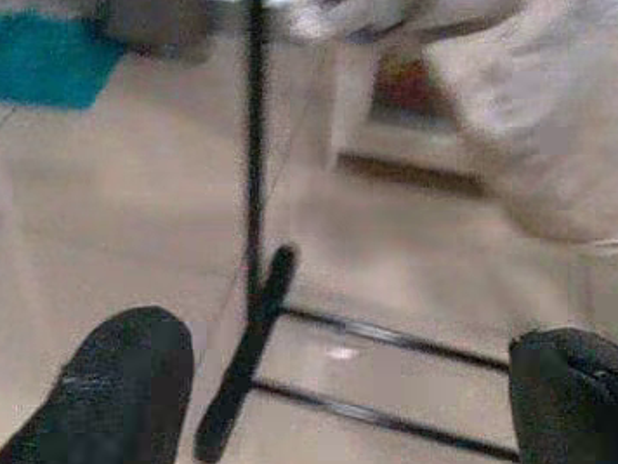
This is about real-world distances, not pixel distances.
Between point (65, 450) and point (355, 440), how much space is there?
0.83 metres

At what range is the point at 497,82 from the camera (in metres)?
0.51

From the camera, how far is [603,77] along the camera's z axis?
479 mm

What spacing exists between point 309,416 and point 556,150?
1.612 feet

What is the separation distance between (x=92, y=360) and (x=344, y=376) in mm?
873

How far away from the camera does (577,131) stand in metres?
0.51

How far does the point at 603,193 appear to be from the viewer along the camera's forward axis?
54.8 cm

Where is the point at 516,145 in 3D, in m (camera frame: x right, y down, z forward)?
(0.152, -0.063, 0.527)

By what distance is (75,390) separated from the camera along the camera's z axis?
7.3 cm

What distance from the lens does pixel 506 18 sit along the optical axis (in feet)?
1.64

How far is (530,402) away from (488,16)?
0.47m

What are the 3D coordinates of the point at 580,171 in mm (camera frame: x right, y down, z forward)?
(202, -44, 536)

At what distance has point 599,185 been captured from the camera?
543mm

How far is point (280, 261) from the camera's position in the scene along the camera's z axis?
3.522ft

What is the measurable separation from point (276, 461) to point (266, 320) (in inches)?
8.39

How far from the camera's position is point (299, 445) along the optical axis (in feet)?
2.78

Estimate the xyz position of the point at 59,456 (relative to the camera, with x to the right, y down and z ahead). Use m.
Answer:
(-0.023, 0.020, 0.062)
